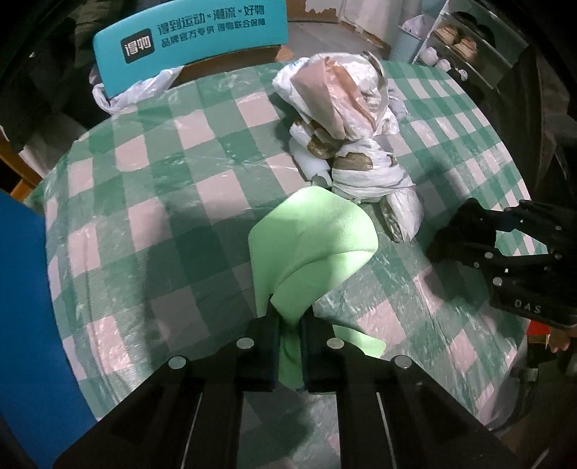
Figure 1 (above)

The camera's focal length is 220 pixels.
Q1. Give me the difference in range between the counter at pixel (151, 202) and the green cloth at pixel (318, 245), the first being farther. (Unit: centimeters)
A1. I'd say 2.5 cm.

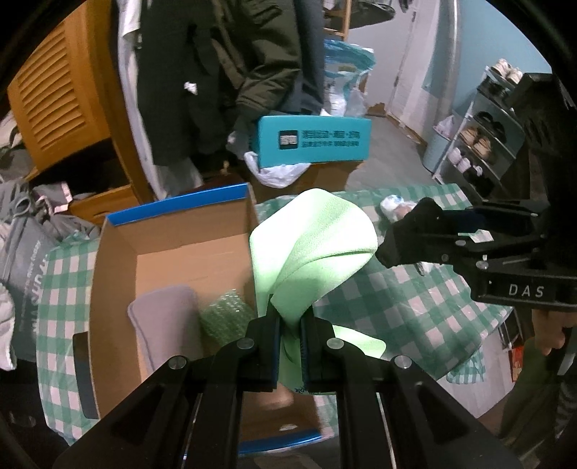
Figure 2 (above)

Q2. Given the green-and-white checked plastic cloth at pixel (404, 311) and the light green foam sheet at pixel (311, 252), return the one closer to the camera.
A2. The light green foam sheet sits closer.

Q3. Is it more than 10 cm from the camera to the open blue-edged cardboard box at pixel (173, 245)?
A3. Yes.

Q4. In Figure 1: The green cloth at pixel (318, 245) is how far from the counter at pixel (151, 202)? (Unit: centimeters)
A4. It comes to 11.9 cm.

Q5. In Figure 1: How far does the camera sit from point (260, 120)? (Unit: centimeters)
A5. Approximately 16.6 cm.

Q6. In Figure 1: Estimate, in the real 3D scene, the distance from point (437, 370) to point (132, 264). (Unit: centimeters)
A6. approx 24.0 cm

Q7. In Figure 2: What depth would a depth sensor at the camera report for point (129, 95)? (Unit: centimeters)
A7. Maybe 37.6 cm.

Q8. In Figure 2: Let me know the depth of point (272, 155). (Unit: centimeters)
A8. The camera is 53.1 cm from point (272, 155).

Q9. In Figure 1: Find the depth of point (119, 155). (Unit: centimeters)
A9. About 13.5 cm from the camera.

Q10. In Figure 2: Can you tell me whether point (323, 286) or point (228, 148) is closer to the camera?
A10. Point (323, 286).

